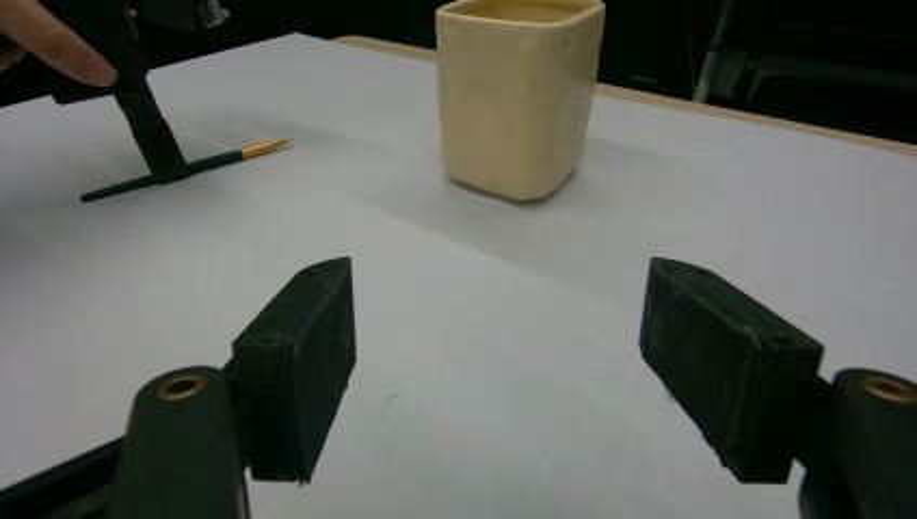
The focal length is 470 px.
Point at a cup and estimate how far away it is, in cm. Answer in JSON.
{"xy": [517, 46], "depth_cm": 24.5}
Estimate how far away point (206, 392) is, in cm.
6.2
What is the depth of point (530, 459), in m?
0.174
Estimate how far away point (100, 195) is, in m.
0.325
